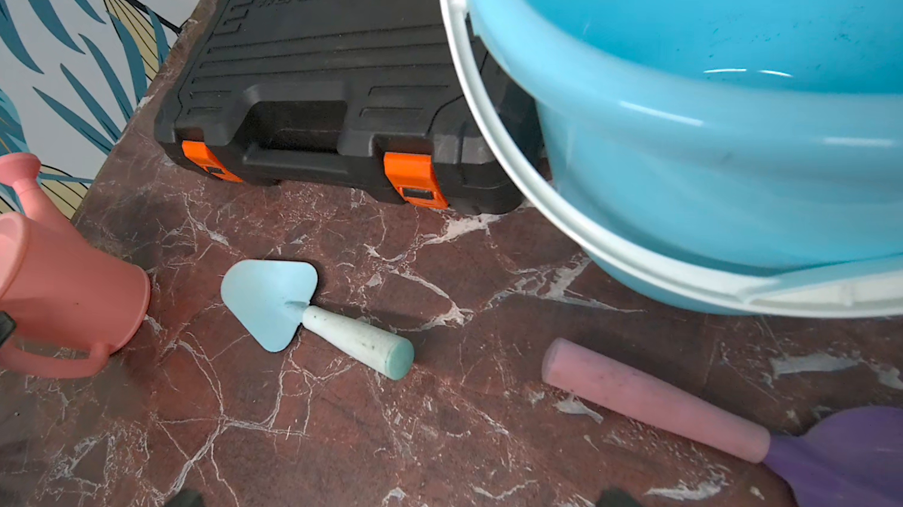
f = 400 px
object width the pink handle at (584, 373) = 2 cm.
